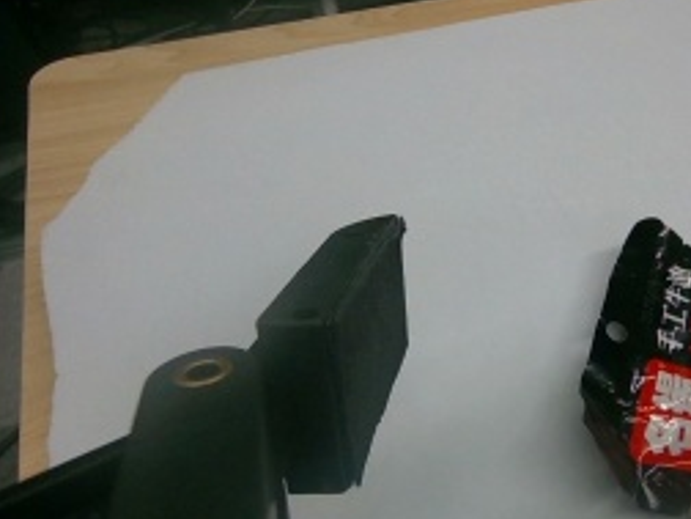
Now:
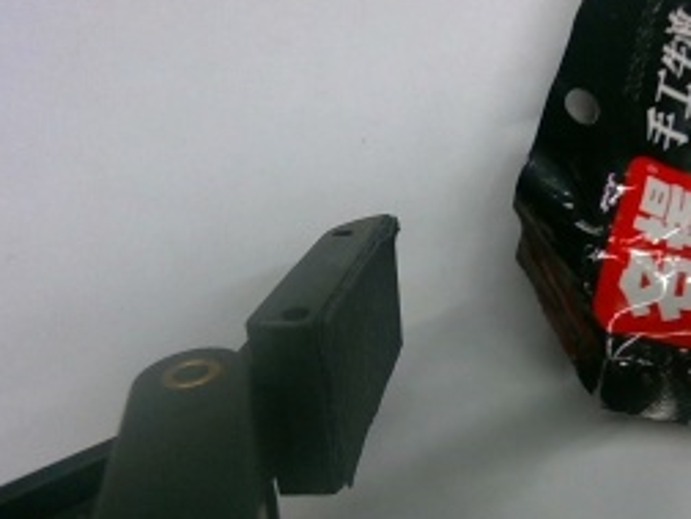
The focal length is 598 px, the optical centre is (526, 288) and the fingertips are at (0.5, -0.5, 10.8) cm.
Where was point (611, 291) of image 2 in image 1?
[640, 439]
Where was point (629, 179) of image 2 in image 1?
[647, 373]
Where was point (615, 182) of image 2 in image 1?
[639, 375]
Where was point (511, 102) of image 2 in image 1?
[575, 328]
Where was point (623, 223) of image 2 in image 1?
[645, 399]
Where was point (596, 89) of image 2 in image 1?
[624, 320]
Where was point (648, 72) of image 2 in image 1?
[656, 307]
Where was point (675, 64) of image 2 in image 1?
[673, 299]
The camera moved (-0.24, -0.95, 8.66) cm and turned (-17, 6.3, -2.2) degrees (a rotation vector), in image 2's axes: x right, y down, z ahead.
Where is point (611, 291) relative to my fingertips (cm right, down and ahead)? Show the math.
In image 1: (640, 439)
Lens distortion: small
Without the rotation = (640, 439) rotated by (17, -6.3, 2.2) degrees = (568, 260)
Parallax in x = 568 - 611 = -43 px
Pixels from centre = 568 - 526 = 42 px
Depth = (focal length * move right - pixels from centre * move ahead) / parallax = (598 * (-0.24) - 42 * 8.66) / (-43) = (-143.52 - 363.72) / (-43) = -507.24 / (-43) = 11.8 cm
Right of the camera = (x - centre x) * depth / focal length = (611 - 526) * 11.8 / 598 = 1.7 cm
Down from the camera = (y - centre y) * depth / focal length = (291 - 288) * 11.8 / 598 = 0.1 cm
Offset = (right, down, depth) - fingertips = (1.7, 0.1, 11.8) - (0.5, -0.5, 10.8) = (1.2, 0.6, 1.0) cm
If I closed now, would that point be between the fingertips? maybe
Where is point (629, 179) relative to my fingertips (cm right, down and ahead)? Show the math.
In image 1: (647, 373)
Lens distortion: small
Without the rotation = (647, 373) rotated by (17, -6.3, 2.2) degrees = (580, 197)
Parallax in x = 580 - 629 = -49 px
Pixels from centre = 580 - 526 = 54 px
Depth = (focal length * move right - pixels from centre * move ahead) / parallax = (598 * (-0.24) - 54 * 8.66) / (-49) = (-143.52 - 467.64) / (-49) = -611.16 / (-49) = 12.5 cm
Right of the camera = (x - centre x) * depth / focal length = (629 - 526) * 12.5 / 598 = 2.2 cm
Down from the camera = (y - centre y) * depth / focal length = (179 - 288) * 12.5 / 598 = -2.3 cm
Offset = (right, down, depth) - fingertips = (2.2, -2.3, 12.5) - (0.5, -0.5, 10.8) = (1.7, -1.8, 1.7) cm
If I closed now, would that point be between the fingertips? no
